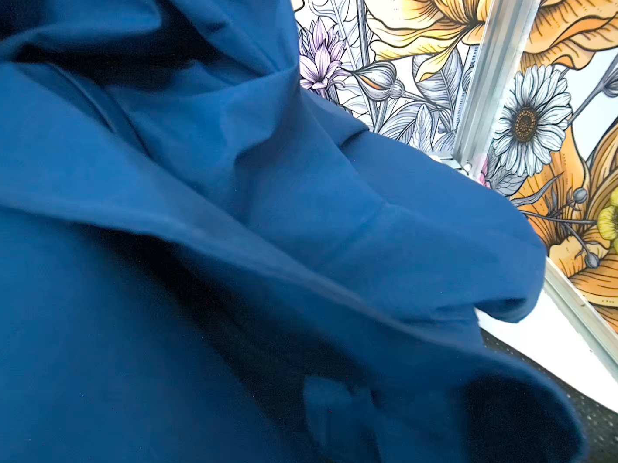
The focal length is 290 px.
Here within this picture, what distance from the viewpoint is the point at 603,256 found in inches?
10.25

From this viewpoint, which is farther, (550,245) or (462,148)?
(462,148)

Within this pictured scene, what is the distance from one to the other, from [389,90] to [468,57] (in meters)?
0.111

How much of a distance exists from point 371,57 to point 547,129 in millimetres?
228

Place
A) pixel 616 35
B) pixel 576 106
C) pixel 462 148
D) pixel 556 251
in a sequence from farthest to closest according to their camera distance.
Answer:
pixel 462 148
pixel 556 251
pixel 576 106
pixel 616 35

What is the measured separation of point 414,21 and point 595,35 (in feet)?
0.612

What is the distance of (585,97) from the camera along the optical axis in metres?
0.273

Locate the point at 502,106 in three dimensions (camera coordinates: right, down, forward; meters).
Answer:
(0.268, -0.161, 0.386)

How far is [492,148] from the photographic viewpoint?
0.413 meters

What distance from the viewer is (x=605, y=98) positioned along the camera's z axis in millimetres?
254

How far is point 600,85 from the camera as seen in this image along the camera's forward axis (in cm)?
25.8

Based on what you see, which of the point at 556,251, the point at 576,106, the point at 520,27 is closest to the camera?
the point at 576,106

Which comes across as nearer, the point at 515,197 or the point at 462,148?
the point at 515,197

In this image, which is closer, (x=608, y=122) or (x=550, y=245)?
(x=608, y=122)

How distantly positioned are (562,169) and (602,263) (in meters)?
0.103

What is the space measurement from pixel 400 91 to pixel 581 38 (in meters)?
0.195

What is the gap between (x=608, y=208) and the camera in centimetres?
25.4

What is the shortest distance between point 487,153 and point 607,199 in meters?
0.189

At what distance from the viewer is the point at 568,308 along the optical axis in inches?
11.25

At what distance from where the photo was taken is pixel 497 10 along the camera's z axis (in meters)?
0.350

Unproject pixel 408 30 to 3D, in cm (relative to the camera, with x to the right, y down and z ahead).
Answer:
(12.7, -23.5, 36.9)

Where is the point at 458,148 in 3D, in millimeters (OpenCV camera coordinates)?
(240, -123, 449)

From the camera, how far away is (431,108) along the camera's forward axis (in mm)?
426
